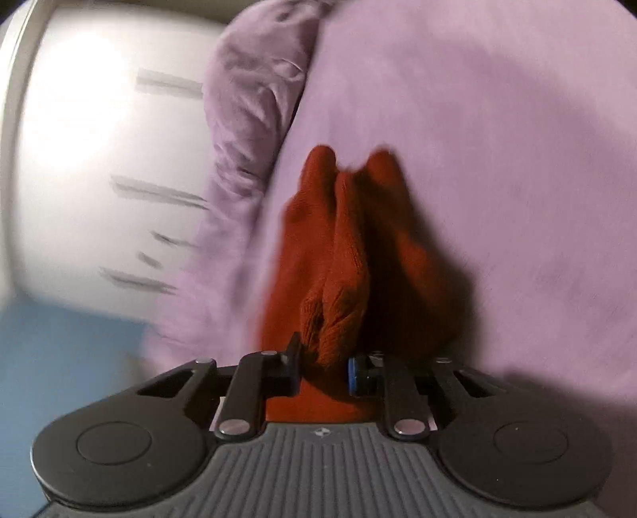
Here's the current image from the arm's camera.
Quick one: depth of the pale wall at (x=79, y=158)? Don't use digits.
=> Five feet
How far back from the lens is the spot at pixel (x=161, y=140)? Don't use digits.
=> Six feet
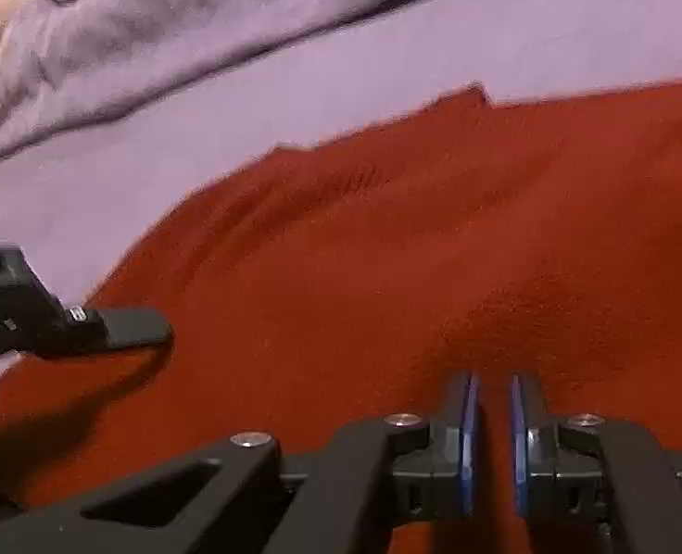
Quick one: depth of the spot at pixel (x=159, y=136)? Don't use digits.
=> Two feet
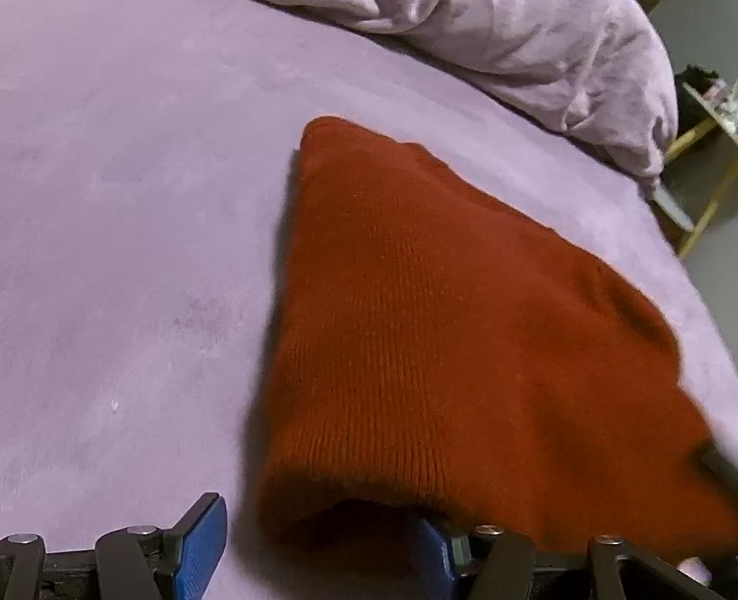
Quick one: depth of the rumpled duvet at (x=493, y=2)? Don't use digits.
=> Two feet
